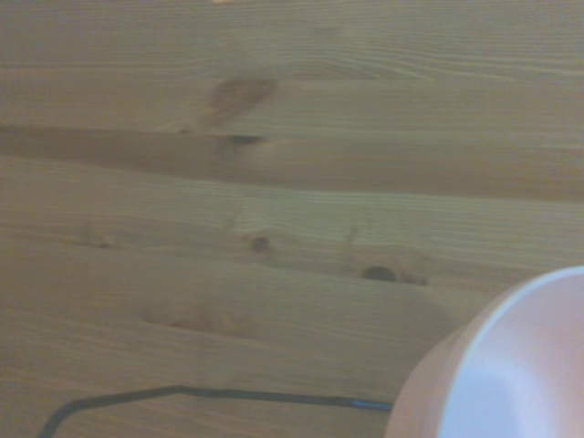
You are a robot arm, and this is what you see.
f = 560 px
**Question:** Let me check the distance from the spot at (174,204) to the spot at (473,117). I need it in inches.
**Answer:** 8.2

**Question:** Depth reading at the spot at (291,222), in inches?
**Answer:** 14.3

**Question:** What distance is the spot at (106,401) from the camera at, in inches?
**Answer:** 13.9

**Question:** Would you say the spot at (489,219) sits under 29 in away from the camera? Return a boolean.
**Answer:** true

**Question:** How far does the spot at (243,208) lie from the point of view of this shot, in inches?
**Answer:** 14.8

**Question:** Depth to the spot at (174,204), please. I need it in inches.
**Answer:** 15.5

**Question:** Tell me the distance between the camera and the spot at (579,144). I need it in inches.
**Answer:** 13.3

**Question:** Work out how far the spot at (473,117) is from the camera's viewpoint. I need it in inches.
**Answer:** 14.1

